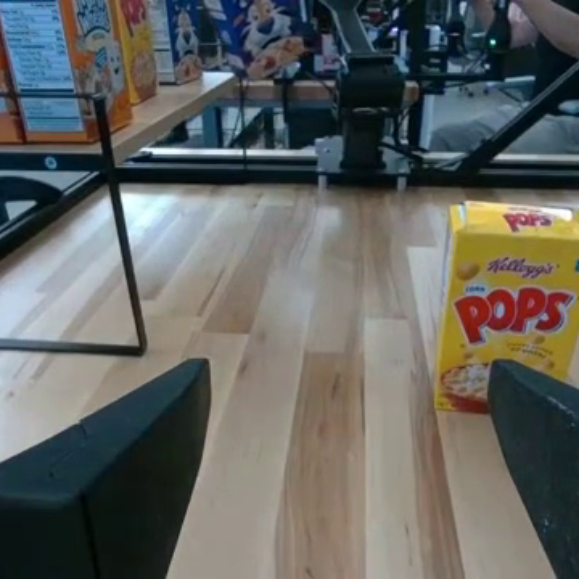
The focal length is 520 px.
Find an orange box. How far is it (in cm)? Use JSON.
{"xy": [60, 34], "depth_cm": 29.4}
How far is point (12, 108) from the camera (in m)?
0.314
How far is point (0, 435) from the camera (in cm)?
31.2
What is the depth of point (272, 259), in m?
0.524
